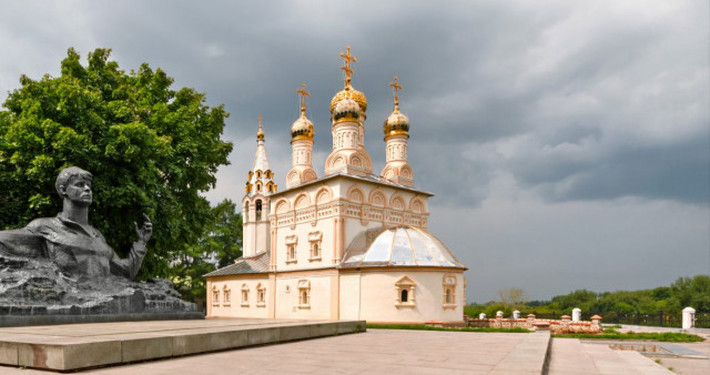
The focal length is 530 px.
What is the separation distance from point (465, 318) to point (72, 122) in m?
19.4

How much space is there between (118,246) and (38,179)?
3.18 meters

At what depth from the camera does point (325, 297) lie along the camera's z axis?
26078mm

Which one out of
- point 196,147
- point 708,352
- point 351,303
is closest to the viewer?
point 708,352

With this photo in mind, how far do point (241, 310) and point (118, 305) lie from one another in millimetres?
21713

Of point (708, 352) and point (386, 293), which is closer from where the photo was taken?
point (708, 352)

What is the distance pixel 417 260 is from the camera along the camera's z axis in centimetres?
2378

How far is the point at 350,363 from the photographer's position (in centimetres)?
662

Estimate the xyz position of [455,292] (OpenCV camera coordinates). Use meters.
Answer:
(4.59, 4.79, 24.19)

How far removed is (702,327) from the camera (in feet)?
84.0

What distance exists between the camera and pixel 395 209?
28703 mm

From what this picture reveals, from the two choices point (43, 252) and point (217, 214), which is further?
point (217, 214)

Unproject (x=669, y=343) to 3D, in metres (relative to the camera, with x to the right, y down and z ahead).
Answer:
(9.40, 4.66, 15.81)

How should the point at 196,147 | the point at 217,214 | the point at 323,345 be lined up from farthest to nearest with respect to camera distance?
the point at 217,214, the point at 196,147, the point at 323,345

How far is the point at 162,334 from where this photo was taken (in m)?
6.93

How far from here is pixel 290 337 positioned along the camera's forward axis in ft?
30.9

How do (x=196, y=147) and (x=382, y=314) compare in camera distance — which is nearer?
(x=196, y=147)

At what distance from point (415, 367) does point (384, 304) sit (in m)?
17.5

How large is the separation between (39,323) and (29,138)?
569cm

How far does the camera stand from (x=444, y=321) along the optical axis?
23.5 metres

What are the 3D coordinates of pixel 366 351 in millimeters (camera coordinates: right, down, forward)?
(180, 2531, 8180)

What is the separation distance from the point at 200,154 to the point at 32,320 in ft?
28.2

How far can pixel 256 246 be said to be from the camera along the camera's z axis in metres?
37.2
